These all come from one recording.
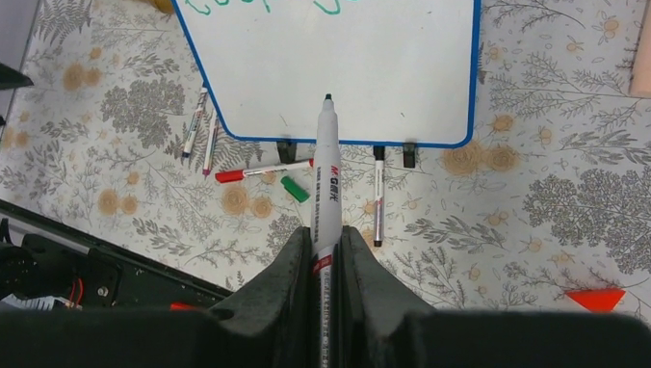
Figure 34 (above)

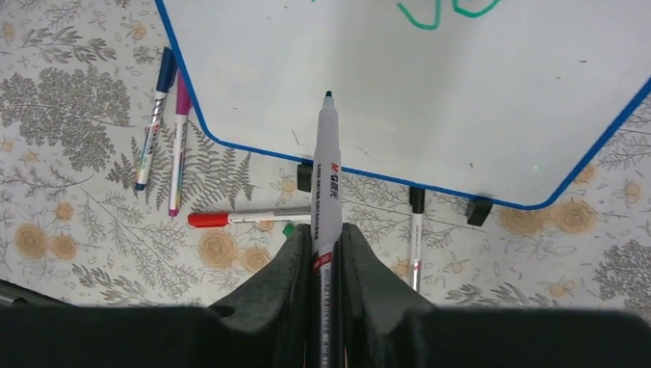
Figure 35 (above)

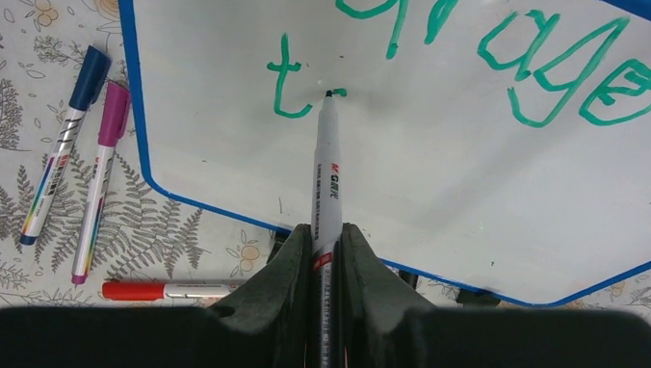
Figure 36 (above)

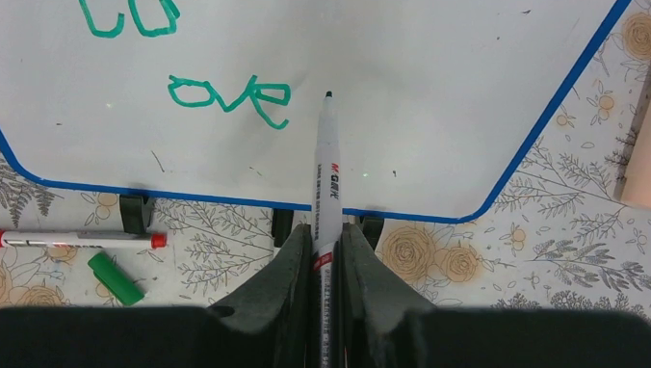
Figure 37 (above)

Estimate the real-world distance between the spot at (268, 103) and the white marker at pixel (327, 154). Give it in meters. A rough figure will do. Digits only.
0.08
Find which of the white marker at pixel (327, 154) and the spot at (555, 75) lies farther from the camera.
spot at (555, 75)
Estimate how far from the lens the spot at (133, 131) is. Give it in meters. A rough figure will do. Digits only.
0.23
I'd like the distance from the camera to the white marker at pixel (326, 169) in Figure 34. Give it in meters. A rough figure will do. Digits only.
0.15
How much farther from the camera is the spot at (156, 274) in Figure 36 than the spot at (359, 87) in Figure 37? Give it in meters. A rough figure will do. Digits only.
0.09
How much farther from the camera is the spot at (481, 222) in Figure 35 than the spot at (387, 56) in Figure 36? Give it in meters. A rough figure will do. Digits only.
0.19
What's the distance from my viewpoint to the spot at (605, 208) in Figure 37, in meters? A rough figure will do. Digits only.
0.33
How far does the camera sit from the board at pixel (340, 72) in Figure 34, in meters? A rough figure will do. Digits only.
0.43
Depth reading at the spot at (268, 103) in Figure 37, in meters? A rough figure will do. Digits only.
0.22
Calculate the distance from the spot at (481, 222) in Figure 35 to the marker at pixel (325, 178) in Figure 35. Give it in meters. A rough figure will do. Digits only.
0.25
